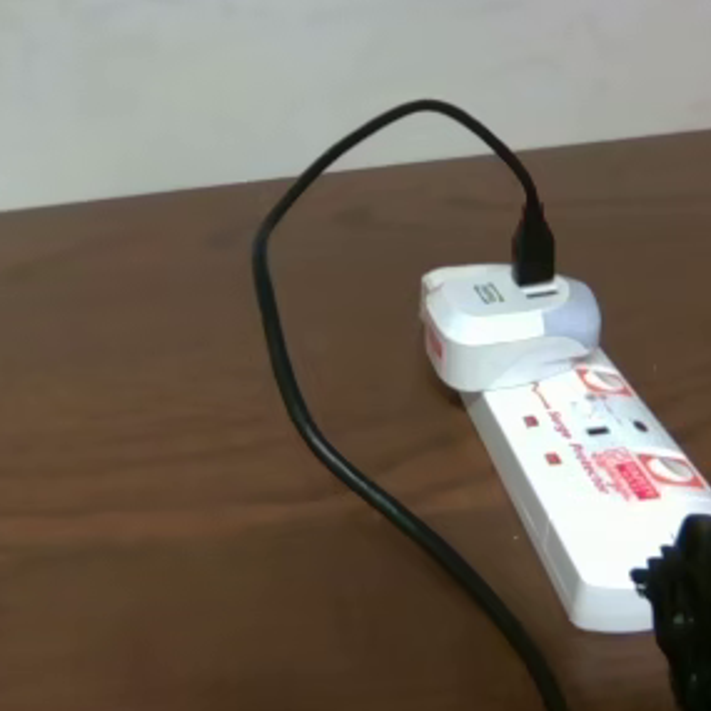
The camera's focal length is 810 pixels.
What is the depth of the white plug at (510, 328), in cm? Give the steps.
Real span ~ 7.2 cm
Endpoints: (425, 328), (599, 328)
Span in the image = 599 - 425 = 174 px
Distance from the camera = focal length * real span / span in the image = 810 * 7.2 / 174 = 33.5 cm
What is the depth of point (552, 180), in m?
0.568
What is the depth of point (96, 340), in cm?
45.7
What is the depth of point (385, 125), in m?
0.608
